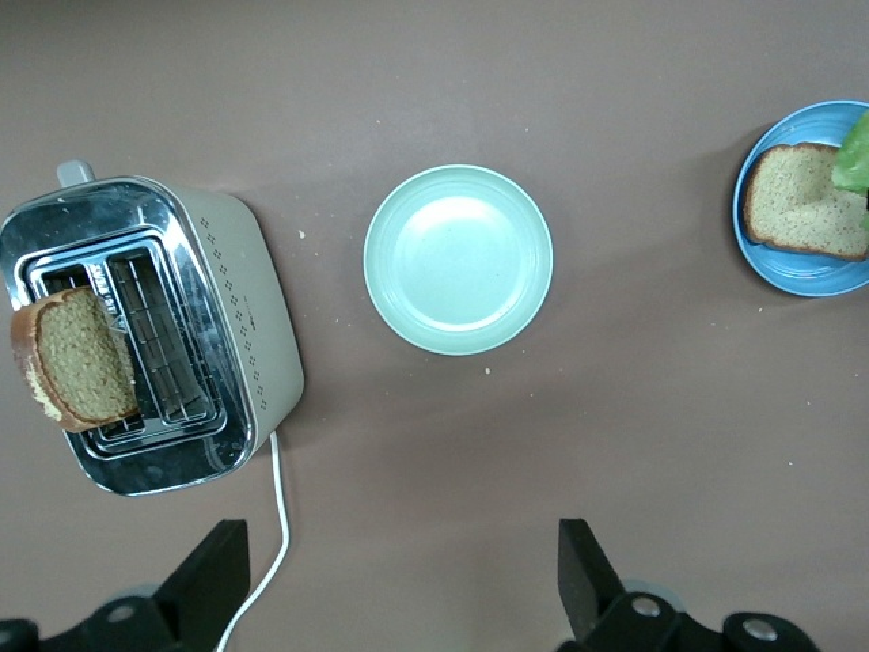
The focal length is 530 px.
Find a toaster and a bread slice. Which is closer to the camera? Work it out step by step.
Toaster: at (173, 257), depth ≈ 39.3 cm
Bread slice: at (794, 211), depth ≈ 54.5 cm
Comparison: 39.3 < 54.5
Closer: toaster
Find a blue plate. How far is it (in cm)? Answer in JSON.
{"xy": [807, 275], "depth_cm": 57.0}
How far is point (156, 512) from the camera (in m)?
0.623
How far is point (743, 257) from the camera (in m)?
0.575
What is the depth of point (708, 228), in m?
0.569
